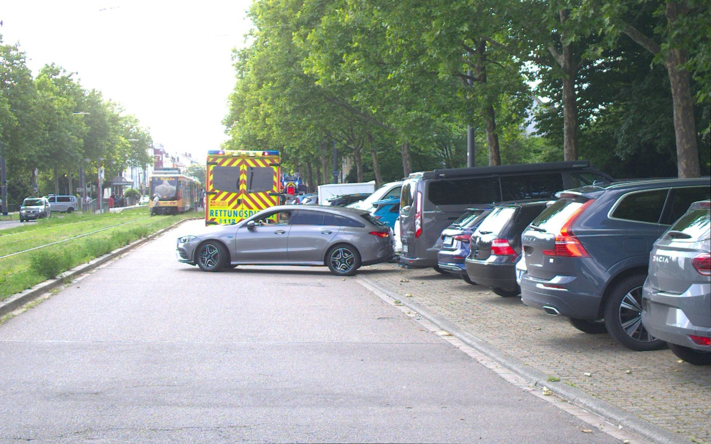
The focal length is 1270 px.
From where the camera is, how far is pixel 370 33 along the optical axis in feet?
92.8

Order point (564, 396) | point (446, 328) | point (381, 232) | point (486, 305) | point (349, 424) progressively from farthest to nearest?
point (381, 232) → point (486, 305) → point (446, 328) → point (564, 396) → point (349, 424)

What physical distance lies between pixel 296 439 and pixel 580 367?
4.19 metres

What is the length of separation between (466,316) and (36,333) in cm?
557

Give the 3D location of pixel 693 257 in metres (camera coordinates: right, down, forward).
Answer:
(2.67, 0.31, 9.98)

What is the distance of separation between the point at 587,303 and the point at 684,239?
7.28ft

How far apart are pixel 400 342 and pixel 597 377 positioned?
3.30m

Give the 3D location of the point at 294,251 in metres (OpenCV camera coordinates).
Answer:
(-1.22, 0.70, 26.24)

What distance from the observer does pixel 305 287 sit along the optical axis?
22.4 meters

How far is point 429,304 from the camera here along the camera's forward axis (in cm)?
1863

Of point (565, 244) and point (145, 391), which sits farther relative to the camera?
point (565, 244)

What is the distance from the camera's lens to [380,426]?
28.6 feet

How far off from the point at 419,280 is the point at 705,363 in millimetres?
12682

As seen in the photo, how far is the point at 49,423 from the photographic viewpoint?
866cm

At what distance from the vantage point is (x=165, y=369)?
37.2 feet

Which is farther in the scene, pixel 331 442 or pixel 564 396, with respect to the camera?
pixel 564 396

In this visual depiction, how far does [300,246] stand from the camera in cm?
2626

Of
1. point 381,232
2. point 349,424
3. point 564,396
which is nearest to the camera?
point 349,424

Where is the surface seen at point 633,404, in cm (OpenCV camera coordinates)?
(211, 140, 954)

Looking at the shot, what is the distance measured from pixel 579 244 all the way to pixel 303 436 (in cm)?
471

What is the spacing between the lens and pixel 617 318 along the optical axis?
1222 cm

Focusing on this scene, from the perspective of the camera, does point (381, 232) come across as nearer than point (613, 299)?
No

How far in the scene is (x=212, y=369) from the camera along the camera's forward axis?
11.5m
